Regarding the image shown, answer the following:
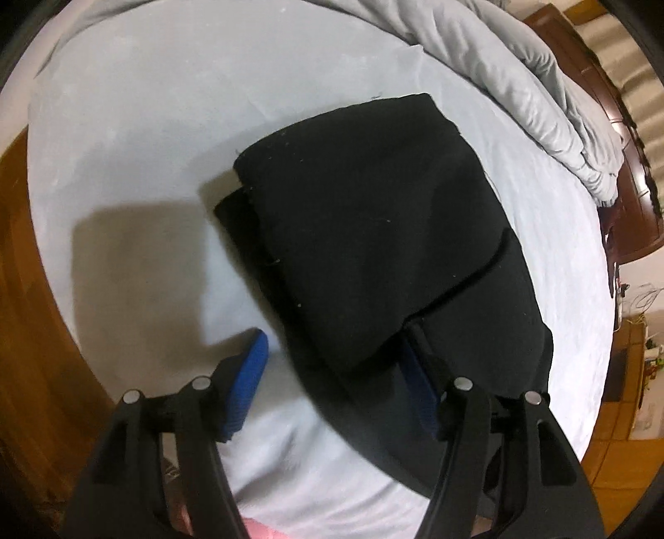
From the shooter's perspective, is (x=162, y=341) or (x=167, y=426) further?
(x=162, y=341)

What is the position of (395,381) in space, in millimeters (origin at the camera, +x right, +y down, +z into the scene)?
(34, 58, 125)

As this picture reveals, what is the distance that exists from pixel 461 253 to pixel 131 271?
0.193m

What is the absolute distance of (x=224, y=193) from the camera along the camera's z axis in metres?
0.134

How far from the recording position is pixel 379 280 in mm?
122

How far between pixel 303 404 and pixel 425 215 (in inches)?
5.07

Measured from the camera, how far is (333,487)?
130mm

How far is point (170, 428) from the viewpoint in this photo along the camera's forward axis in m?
0.064

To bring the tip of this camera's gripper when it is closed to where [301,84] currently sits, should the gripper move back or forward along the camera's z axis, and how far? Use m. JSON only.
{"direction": "forward", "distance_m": 0.031}

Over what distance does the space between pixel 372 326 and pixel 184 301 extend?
10.0cm

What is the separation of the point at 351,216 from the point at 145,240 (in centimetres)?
11.5

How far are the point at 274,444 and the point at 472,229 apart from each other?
7.11 inches

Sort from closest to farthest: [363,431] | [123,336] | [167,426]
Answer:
[167,426] < [123,336] < [363,431]

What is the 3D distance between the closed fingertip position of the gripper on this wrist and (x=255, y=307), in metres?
0.045

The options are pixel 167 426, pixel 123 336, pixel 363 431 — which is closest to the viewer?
pixel 167 426

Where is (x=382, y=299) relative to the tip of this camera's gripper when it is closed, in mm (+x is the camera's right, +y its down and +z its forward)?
(25, -21, -9)

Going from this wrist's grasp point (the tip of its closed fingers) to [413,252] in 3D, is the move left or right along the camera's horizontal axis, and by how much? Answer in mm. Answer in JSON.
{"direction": "right", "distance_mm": 43}

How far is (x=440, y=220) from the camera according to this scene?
0.449ft

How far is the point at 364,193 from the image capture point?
122mm

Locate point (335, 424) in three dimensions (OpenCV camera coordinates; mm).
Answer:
(2, 90, 132)

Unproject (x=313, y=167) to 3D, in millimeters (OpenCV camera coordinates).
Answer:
(-9, -51, 117)

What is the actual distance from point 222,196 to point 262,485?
7.16 inches

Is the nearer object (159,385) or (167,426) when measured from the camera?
(167,426)

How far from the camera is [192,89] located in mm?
126

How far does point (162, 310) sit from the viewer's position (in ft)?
0.381

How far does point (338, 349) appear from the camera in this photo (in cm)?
11.7
